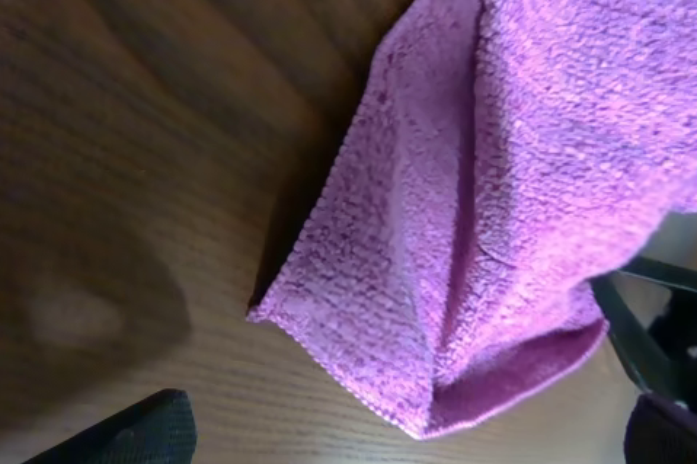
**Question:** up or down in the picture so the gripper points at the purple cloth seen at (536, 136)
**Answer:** Camera frame says up.

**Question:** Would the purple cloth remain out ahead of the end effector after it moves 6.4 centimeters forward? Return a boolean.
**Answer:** true

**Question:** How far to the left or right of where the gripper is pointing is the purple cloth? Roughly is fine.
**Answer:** About 4 centimeters to the right, I think.

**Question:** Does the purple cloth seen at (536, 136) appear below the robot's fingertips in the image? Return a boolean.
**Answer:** False.

